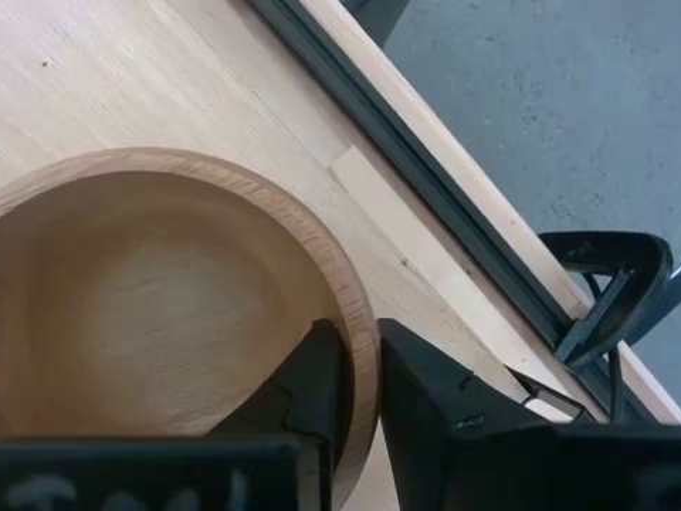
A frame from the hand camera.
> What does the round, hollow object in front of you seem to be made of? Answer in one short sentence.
It seems to be made of wood.
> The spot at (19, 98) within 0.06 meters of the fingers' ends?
No
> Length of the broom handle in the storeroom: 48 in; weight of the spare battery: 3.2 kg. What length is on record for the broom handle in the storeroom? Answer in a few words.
48 in
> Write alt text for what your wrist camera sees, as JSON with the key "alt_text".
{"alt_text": "Black gripper jaws on either side of a bowl's rim, above a pale tabletop with a speckled grey floor beyond its edge."}
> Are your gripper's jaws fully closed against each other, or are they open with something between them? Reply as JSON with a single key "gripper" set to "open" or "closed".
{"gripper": "open"}
